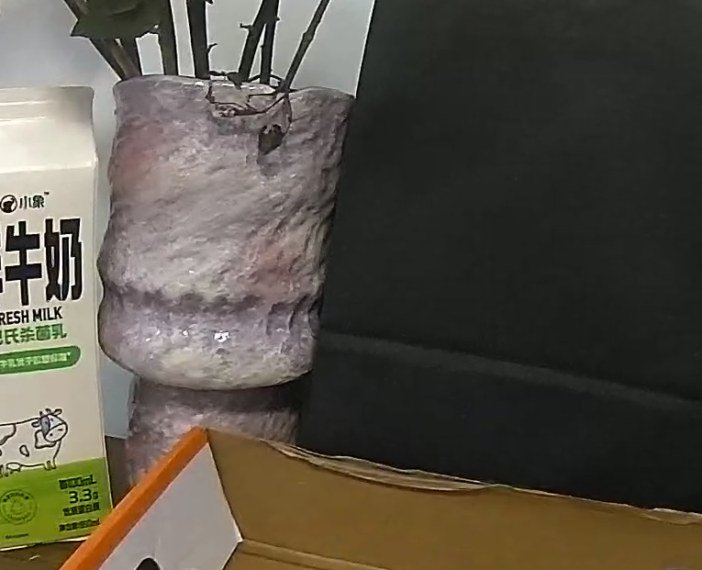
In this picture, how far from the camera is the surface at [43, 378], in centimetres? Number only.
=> 31
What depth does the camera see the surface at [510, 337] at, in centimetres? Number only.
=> 31
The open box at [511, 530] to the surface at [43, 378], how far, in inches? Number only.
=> 10
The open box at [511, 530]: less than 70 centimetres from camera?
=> Yes.
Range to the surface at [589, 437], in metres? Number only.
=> 0.31
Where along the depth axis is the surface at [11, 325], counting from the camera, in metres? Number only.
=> 0.30
